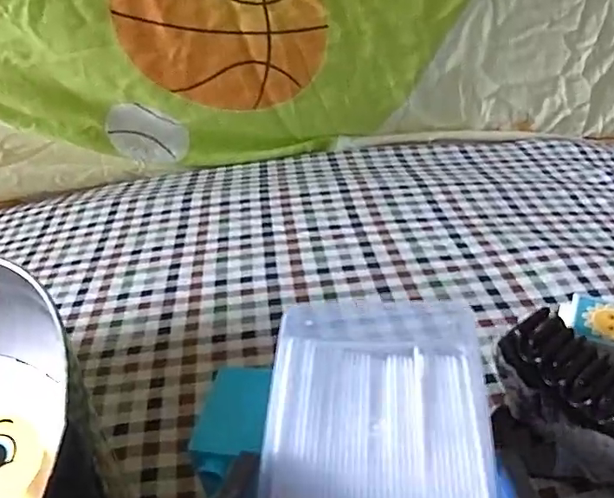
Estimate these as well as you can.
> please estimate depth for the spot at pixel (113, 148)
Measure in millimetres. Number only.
404
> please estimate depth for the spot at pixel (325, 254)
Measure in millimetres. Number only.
301
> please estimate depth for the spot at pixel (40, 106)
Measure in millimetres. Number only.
363
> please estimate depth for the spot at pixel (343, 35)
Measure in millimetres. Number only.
377
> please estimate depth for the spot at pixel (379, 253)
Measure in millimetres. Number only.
300
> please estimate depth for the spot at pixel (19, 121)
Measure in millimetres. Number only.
366
